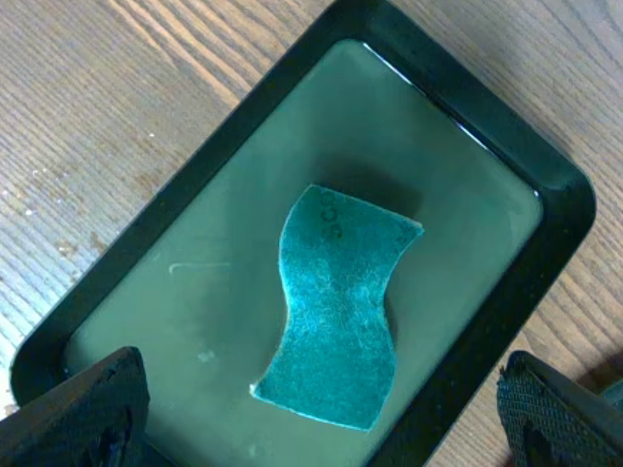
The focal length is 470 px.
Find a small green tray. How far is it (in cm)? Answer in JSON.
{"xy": [560, 199], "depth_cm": 27.9}
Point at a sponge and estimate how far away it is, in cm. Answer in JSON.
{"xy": [335, 311], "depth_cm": 24.1}
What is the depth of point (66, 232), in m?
0.25
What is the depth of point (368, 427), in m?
0.24
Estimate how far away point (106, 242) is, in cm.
25.6
